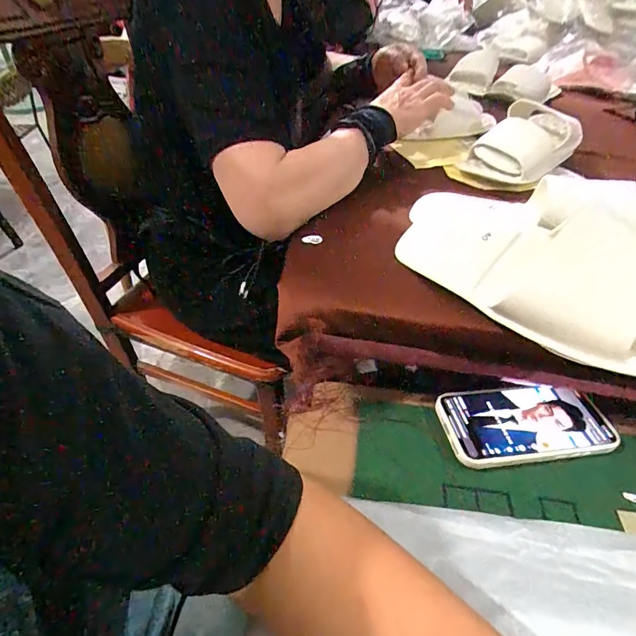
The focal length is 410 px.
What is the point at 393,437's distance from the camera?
399 mm

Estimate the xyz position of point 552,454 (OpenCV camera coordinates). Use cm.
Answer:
(22.0, 12.8, 38.2)

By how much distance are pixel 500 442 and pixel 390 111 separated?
42.8 centimetres

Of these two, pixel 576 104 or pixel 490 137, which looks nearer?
pixel 490 137

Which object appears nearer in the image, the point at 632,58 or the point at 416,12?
the point at 632,58

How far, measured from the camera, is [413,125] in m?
0.580

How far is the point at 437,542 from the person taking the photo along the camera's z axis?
0.329 meters

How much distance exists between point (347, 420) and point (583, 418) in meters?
0.239

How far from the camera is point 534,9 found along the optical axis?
3.474 feet

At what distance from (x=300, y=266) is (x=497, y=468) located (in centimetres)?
27.2

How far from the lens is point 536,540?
33.0 centimetres

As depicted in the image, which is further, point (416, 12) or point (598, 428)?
point (416, 12)

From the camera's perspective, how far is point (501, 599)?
1.009ft

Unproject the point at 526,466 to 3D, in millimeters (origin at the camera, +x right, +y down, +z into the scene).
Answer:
(195, 139, 381)

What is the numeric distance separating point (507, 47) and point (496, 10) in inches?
8.61

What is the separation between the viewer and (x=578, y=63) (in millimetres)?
950

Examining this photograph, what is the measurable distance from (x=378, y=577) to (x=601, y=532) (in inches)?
8.47

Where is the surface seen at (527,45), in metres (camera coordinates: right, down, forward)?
(0.531, -0.689, 1.059)

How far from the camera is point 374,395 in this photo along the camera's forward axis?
0.433 metres

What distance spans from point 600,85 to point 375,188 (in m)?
0.764

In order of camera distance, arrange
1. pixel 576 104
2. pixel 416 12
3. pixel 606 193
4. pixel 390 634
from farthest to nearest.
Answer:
1. pixel 416 12
2. pixel 576 104
3. pixel 606 193
4. pixel 390 634

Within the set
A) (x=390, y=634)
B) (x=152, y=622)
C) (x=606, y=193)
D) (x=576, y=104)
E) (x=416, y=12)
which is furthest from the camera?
(x=416, y=12)

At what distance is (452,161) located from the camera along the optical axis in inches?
23.97
